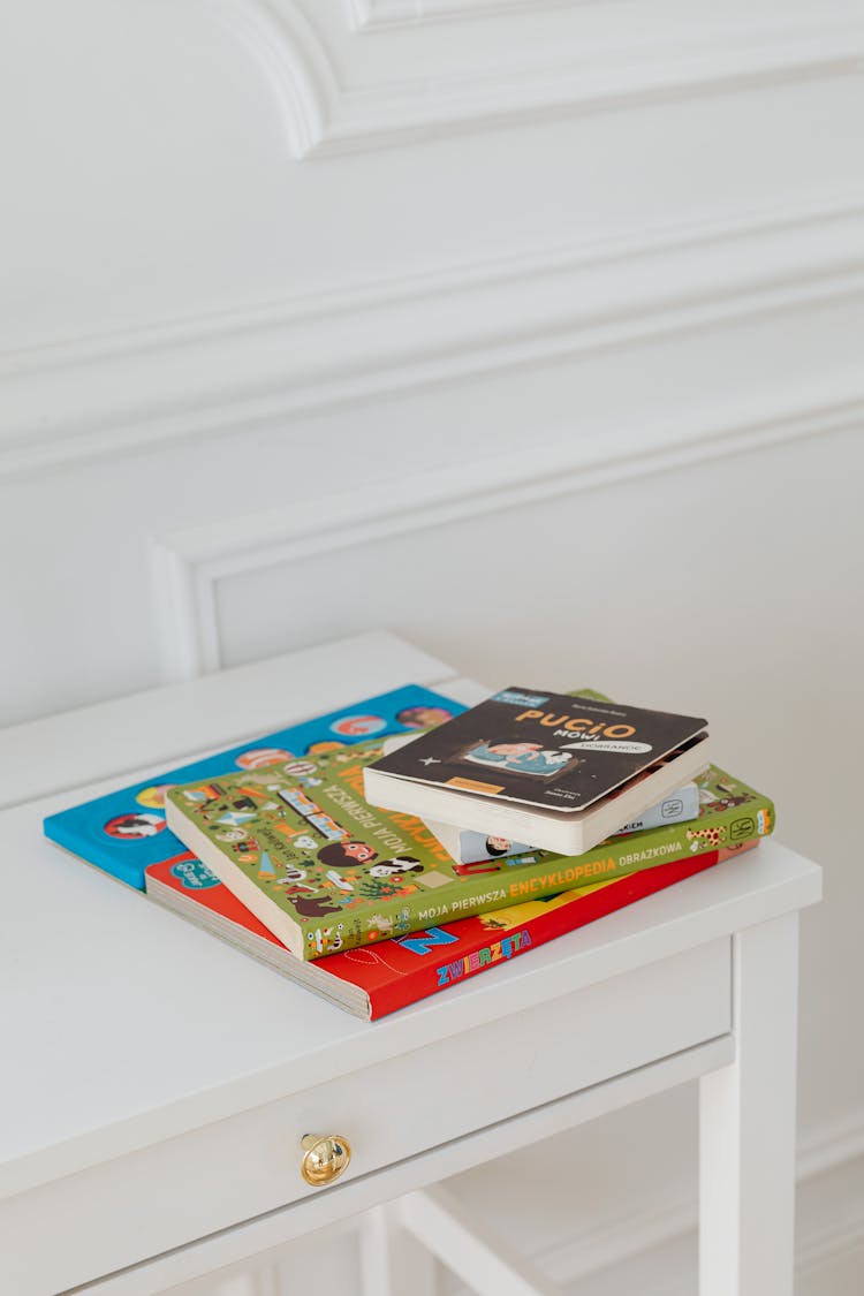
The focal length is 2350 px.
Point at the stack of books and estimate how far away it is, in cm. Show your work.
Location: (424, 836)
Endpoints: (55, 841), (766, 800)
Size in pixels = √((766 - 55)² + (841 - 800)²) = 712 px
Actual size ≈ 39.1 cm
Depth = focal length · actual size / size in pixels = 2350 · 39.1 / 712 = 129.1 cm
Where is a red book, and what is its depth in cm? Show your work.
Location: (411, 954)
Endpoints: (152, 897), (752, 846)
Size in pixels = √((752 - 152)² + (897 - 846)²) = 602 px
Actual size ≈ 32.0 cm
Depth = focal length · actual size / size in pixels = 2350 · 32.0 / 602 = 124.9 cm
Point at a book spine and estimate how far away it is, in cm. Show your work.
Location: (552, 873)
Endpoints: (303, 944), (773, 811)
Size in pixels = √((773 - 303)² + (944 - 811)²) = 488 px
Actual size ≈ 26.4 cm
Depth = focal length · actual size / size in pixels = 2350 · 26.4 / 488 = 127.1 cm
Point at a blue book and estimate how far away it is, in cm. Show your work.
Location: (141, 805)
Endpoints: (66, 848), (451, 700)
Size in pixels = √((451 - 66)² + (848 - 700)²) = 412 px
Actual size ≈ 25.1 cm
Depth = focal length · actual size / size in pixels = 2350 · 25.1 / 412 = 143.2 cm
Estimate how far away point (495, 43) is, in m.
1.686
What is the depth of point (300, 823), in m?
1.336
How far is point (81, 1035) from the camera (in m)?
1.208
